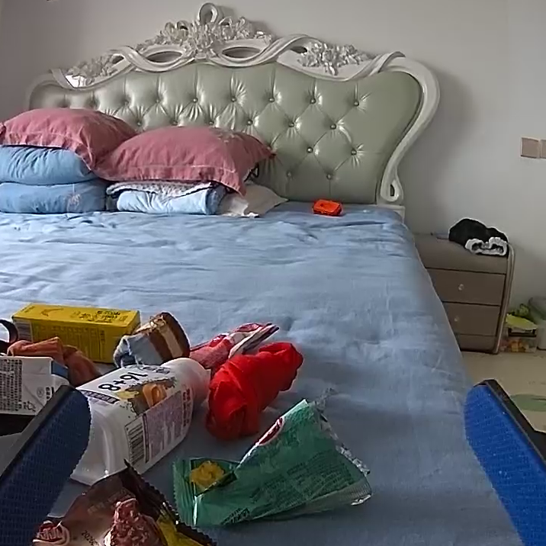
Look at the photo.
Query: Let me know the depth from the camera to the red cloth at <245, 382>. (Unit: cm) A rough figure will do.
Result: Maybe 30 cm.
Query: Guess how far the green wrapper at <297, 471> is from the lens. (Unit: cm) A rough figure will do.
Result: It's about 22 cm away.
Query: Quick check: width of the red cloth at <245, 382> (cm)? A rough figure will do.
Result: Approximately 4 cm.
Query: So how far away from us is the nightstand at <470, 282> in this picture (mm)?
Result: Maybe 1733 mm.
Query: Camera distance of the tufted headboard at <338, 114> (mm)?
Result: About 1971 mm.
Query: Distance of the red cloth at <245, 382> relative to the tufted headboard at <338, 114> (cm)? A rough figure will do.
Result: 184 cm
